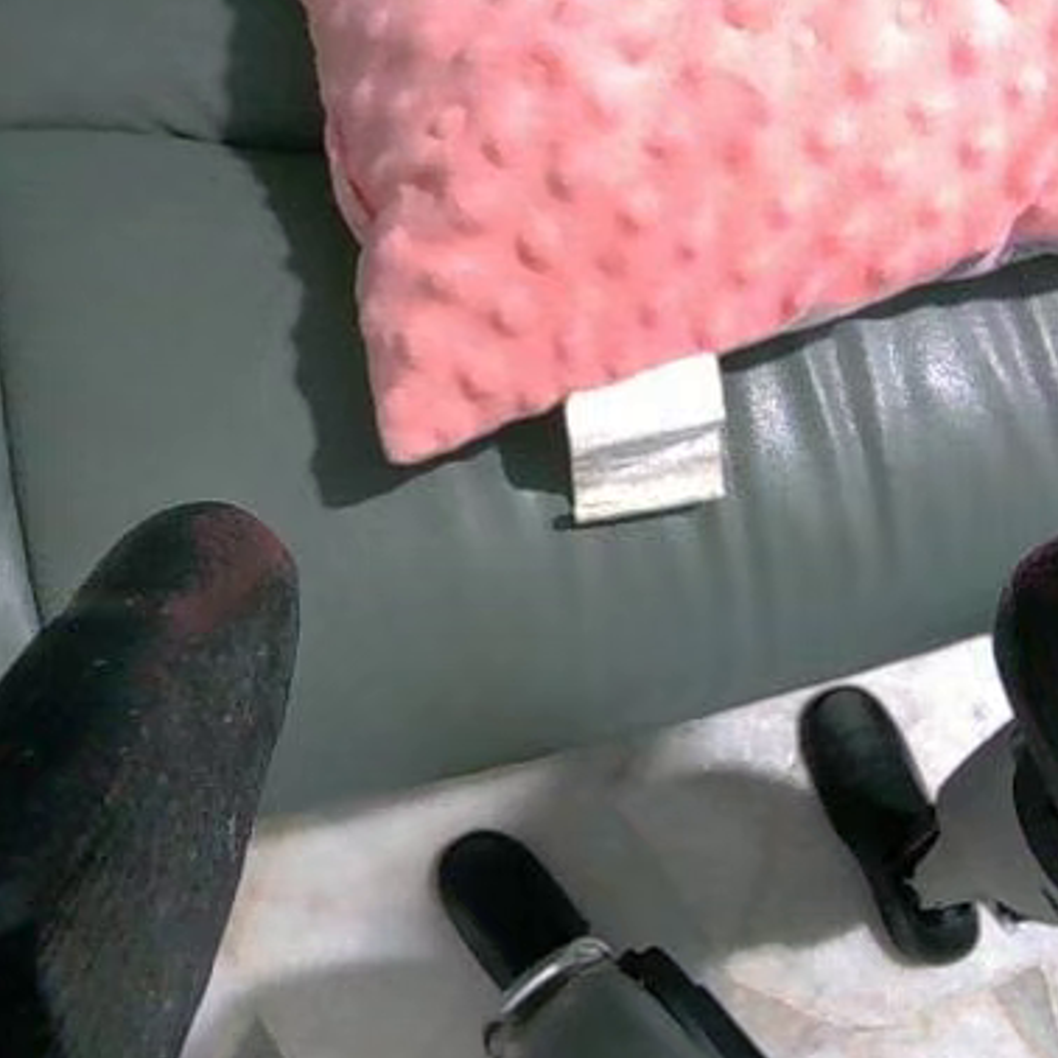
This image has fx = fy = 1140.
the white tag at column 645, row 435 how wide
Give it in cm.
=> About 4.4 cm, judging by the image.
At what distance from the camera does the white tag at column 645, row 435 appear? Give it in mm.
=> The white tag at column 645, row 435 sits about 312 mm away.
